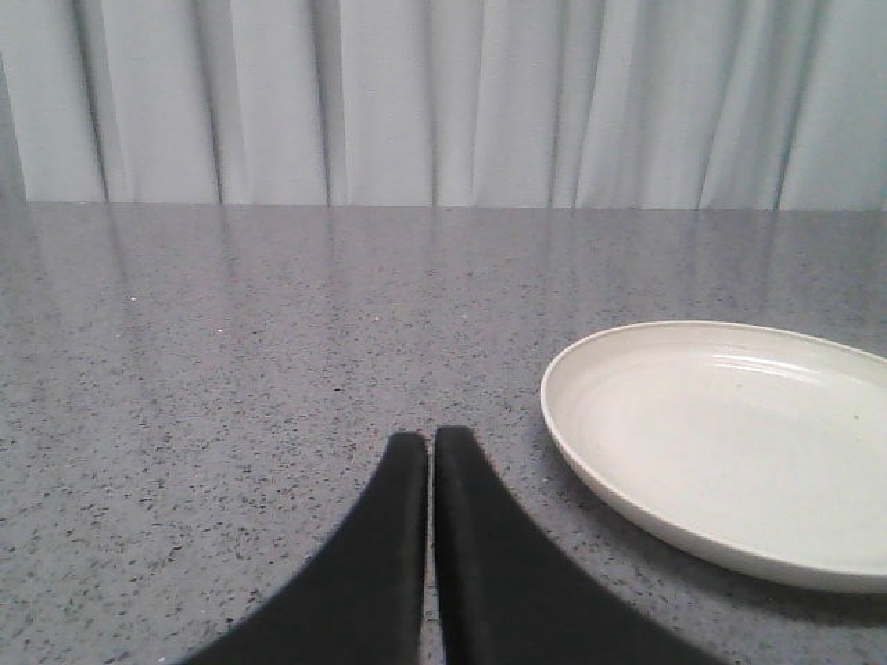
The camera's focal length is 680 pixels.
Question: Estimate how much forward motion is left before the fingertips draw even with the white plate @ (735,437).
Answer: Approximately 17.6 cm.

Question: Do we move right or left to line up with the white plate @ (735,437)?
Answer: Looks like right.

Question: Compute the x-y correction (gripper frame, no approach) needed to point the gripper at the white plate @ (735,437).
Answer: It's 14.8 cm right and 10.6 cm down in the gripper's frame.

